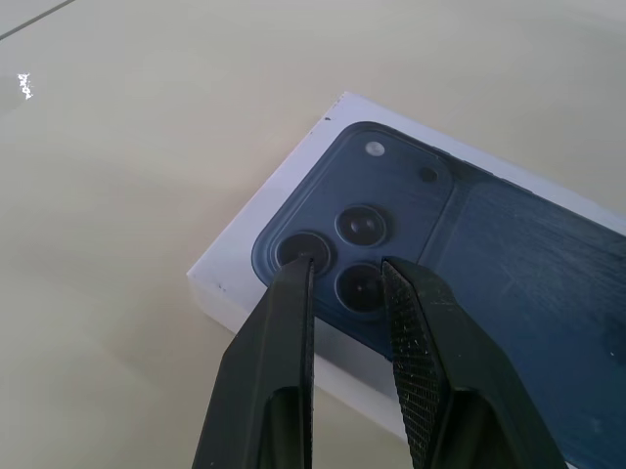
**Do you see a white box anywhere? True or false?**
True.

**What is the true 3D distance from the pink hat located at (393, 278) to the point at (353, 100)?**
Can't see any pink hat.

**what is distance between the point at (135, 370) and the point at (308, 331)**
72 millimeters.

